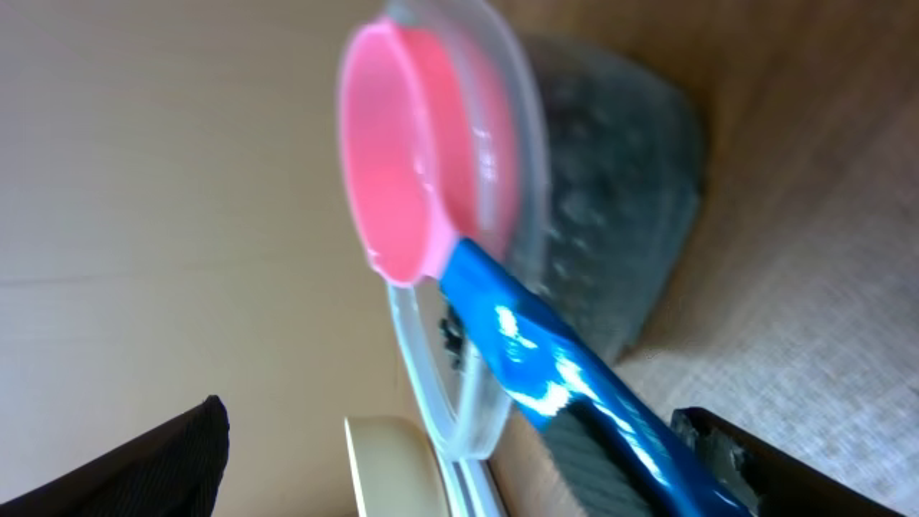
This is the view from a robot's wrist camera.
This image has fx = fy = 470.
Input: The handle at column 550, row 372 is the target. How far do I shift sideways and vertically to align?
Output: 1.7 centimetres to the right, 1.9 centimetres up.
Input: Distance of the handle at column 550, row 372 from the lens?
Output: 8.2 centimetres.
